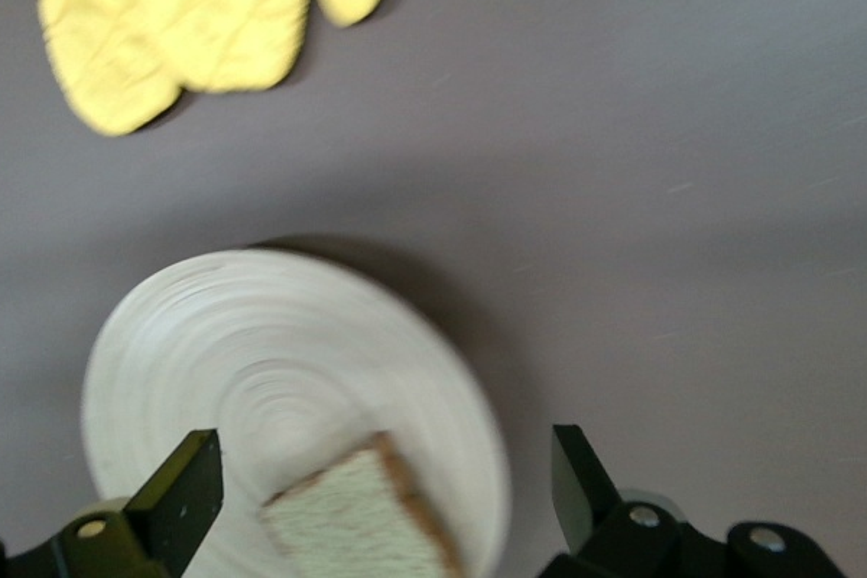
What's the planar correction from the current tool axis to the toast @ (363, 522)? No need to be exact. -> Left by 28 millimeters / down by 154 millimeters
Please estimate how far the plate @ (247, 347) lies ahead of the gripper tips along its pointing axis. No need to be exact. -> 213 millimeters
Along the direction of approach, how far does the toast @ (363, 522) lie ahead of the tips? No need to be exact. -> 188 millimeters
